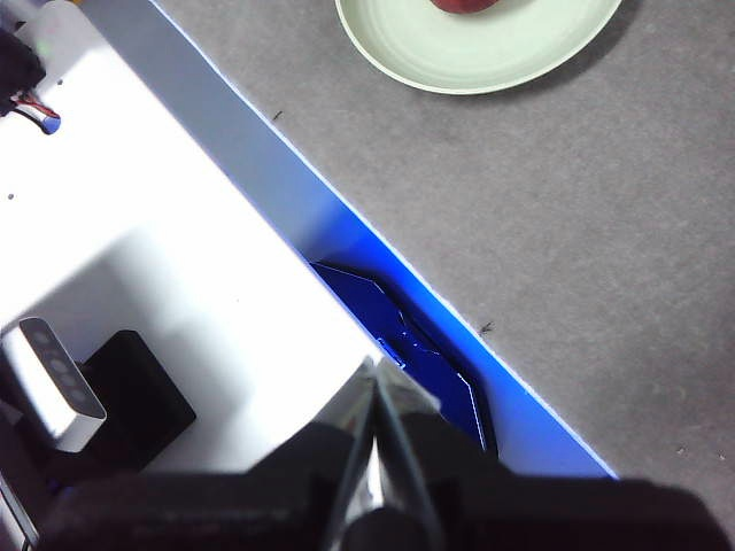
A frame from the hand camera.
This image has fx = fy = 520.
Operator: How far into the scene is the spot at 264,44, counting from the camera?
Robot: 0.40 meters
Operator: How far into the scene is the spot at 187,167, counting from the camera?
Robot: 0.39 meters
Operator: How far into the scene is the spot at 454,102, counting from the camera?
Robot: 0.36 meters
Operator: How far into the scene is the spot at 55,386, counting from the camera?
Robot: 0.26 meters
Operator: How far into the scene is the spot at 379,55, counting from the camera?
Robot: 0.37 meters
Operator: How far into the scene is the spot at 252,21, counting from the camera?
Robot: 0.40 meters
